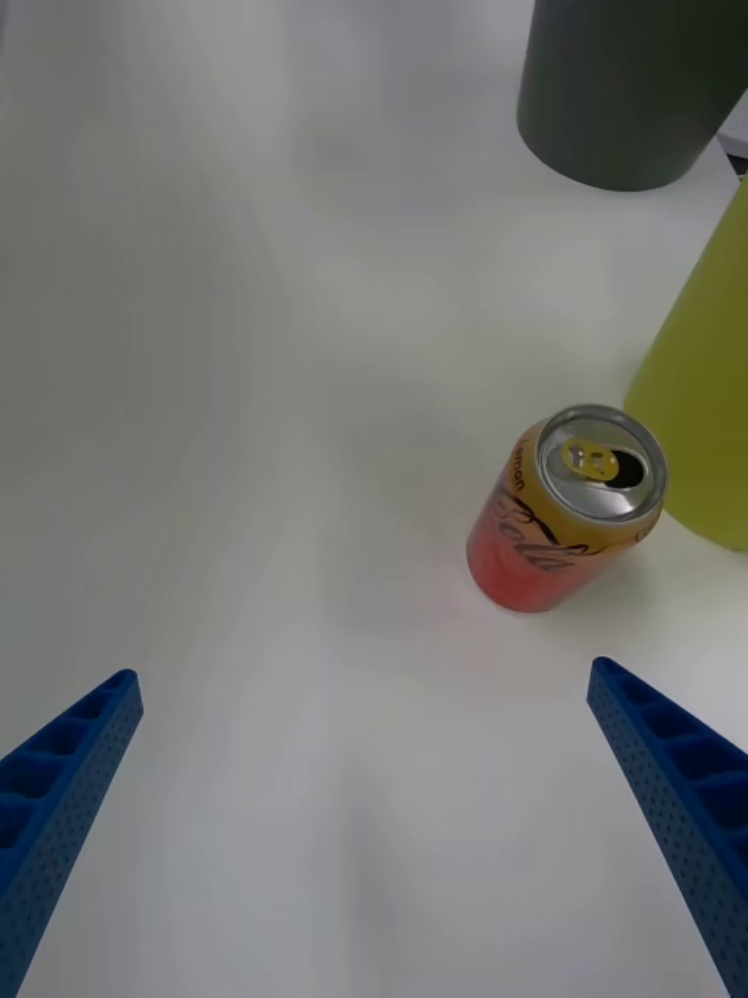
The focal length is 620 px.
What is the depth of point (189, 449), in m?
0.370
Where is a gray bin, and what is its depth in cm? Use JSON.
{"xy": [624, 84], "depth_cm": 42.6}
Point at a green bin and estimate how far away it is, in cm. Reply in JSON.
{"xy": [702, 406], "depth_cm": 30.7}
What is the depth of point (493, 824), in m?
0.313
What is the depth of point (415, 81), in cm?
55.5
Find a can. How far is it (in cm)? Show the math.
Location: (563, 512)
Edge pixels: (515, 446), (607, 565)
Apparent span = √((607 − 515)² + (565 − 446)²) = 150 px
Physical span ≈ 6.5 cm
Distance = focal length × physical span ÷ apparent span = 620 × 6.5 ÷ 150 = 26.9 cm
